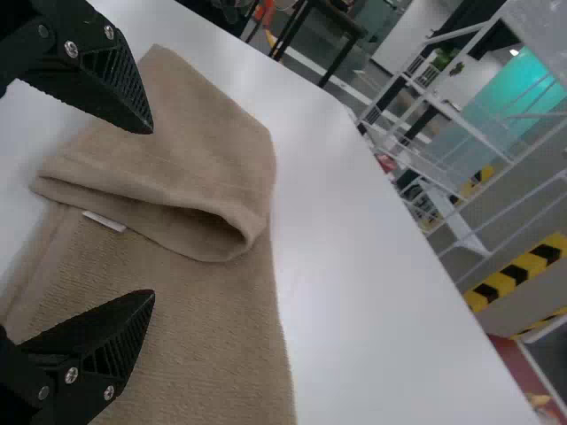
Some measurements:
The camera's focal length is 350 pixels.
Operator: what is distance of point (259,408) to the camera
Robot: About 19.7 cm.
Operator: Estimate the true distance between point (259,408) and point (271,152).
Robot: The distance is about 25.7 cm.
Operator: Depth of point (550,162) from the viewer?
Robot: Roughly 192.9 cm.
Operator: Not the pixel distance, the real one: how far is point (159,41) from point (497,351)?
Robot: That's roughly 266.4 cm.
Operator: Point (224,51): more than 120 cm from the lens or not?
Robot: no
Operator: Work out whether point (271,152) or point (362,163) is the more distant one.
Robot: point (362,163)
Operator: Give me the difference in range between point (497,351) and point (159,41), the first being farther.
Robot: Depth difference is 176.5 cm.
